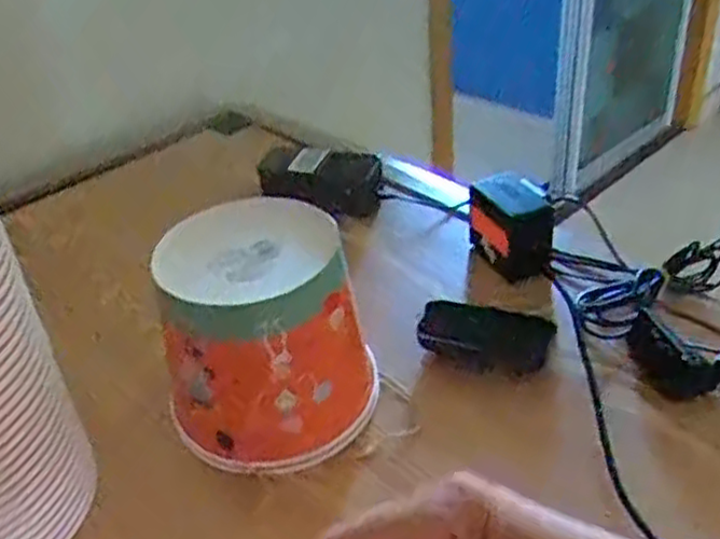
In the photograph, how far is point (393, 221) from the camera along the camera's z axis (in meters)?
0.812

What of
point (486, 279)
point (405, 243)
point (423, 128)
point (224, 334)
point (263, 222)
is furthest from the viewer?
point (423, 128)

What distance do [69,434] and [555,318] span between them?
386 millimetres

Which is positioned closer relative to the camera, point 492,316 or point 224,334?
point 224,334

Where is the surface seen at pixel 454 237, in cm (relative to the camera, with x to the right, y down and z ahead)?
(9.7, -3.3, 78.6)

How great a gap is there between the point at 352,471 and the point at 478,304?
0.643 ft

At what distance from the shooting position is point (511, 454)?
564 mm

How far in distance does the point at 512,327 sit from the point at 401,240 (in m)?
0.197

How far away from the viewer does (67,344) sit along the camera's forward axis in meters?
1.021

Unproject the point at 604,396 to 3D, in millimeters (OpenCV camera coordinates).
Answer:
(188, 98, 589)

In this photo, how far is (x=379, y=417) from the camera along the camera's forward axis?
577mm

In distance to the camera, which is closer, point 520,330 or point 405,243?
point 520,330

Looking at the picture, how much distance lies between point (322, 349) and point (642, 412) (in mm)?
242

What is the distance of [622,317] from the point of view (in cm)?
64.4

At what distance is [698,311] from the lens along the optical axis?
68.0 centimetres

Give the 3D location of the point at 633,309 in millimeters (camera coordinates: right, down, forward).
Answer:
(230, 34, 643)

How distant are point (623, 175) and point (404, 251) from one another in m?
1.587

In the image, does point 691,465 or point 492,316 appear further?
point 492,316

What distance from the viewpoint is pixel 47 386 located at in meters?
0.513

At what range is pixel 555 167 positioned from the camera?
2257 millimetres

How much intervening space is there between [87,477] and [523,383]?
331 millimetres

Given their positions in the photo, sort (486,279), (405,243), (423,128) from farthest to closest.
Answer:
(423,128) → (405,243) → (486,279)

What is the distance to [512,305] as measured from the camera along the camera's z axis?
65.0cm
